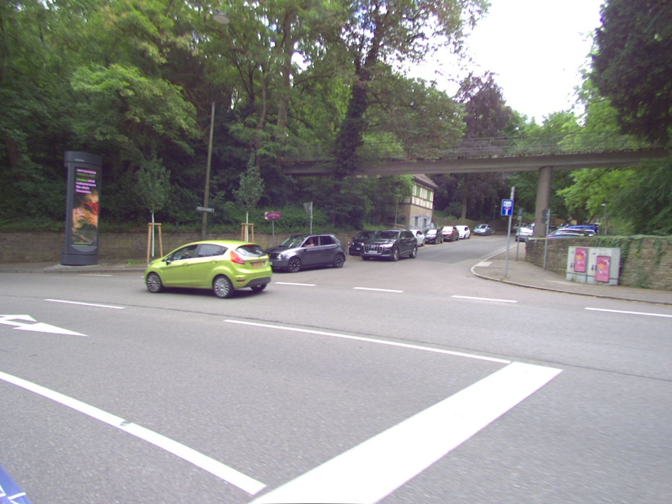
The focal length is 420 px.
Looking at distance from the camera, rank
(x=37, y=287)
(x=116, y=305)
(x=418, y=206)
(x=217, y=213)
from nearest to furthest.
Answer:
(x=116, y=305)
(x=37, y=287)
(x=217, y=213)
(x=418, y=206)

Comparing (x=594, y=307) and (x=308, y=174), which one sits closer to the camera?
(x=594, y=307)

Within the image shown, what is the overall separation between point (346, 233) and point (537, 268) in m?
13.4

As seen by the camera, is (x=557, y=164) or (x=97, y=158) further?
(x=557, y=164)

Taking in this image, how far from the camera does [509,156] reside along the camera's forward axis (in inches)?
1175

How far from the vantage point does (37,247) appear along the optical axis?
20.4 metres

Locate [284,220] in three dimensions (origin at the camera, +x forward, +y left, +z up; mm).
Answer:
(26004, 3216, 1901)

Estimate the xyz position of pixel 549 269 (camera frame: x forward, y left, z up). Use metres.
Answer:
(20.85, -10.33, -0.79)

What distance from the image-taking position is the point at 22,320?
798 centimetres

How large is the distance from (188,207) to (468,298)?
18508 millimetres

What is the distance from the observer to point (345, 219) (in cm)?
3478

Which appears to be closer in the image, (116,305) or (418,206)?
(116,305)

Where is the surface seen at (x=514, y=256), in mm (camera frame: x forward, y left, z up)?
(30117, -12500, -335)

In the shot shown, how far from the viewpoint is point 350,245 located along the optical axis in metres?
26.4

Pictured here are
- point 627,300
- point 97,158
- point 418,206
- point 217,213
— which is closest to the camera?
point 627,300

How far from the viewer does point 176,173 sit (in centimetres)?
2562

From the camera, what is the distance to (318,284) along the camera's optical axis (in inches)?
527

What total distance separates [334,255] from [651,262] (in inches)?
435

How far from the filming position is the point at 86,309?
9212mm

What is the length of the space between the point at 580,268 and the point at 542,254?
610 centimetres

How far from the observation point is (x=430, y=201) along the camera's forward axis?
49.0m

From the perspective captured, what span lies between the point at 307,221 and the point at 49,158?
15842 mm

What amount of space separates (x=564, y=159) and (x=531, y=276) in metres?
15.5
